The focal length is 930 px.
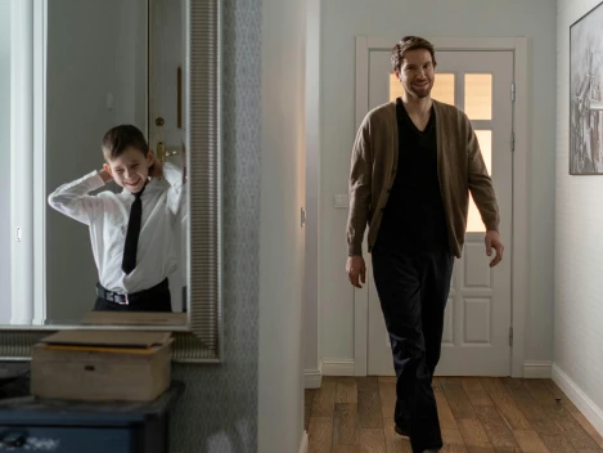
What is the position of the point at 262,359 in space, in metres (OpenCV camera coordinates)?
(-0.09, 0.32, 2.27)

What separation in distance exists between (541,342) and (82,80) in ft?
11.9

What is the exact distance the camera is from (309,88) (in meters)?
4.90

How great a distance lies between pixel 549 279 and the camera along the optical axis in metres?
5.10

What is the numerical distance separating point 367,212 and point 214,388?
5.11ft

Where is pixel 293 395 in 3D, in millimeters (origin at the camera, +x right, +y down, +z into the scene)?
(-26, 585, 3227)

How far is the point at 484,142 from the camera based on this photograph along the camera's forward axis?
5.08 meters

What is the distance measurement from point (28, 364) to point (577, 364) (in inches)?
124

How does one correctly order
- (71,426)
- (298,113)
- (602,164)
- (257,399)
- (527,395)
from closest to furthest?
(71,426)
(257,399)
(298,113)
(602,164)
(527,395)

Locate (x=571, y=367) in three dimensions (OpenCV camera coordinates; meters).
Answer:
(1.37, 0.71, 4.67)

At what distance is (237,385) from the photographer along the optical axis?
2185mm

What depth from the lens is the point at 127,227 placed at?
7.14 feet

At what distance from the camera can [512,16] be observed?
5035 mm

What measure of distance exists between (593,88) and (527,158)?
3.15 feet

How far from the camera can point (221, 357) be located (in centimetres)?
217

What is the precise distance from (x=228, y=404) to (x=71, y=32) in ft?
3.06

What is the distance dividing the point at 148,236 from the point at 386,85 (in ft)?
10.3

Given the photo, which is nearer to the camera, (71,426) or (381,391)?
(71,426)

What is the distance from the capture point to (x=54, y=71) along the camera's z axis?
2.17m

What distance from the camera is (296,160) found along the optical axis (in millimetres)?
3231

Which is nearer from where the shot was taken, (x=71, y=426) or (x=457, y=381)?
(x=71, y=426)

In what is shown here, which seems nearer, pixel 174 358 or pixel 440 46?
pixel 174 358

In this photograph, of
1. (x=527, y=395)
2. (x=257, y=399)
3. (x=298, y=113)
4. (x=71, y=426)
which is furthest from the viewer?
(x=527, y=395)
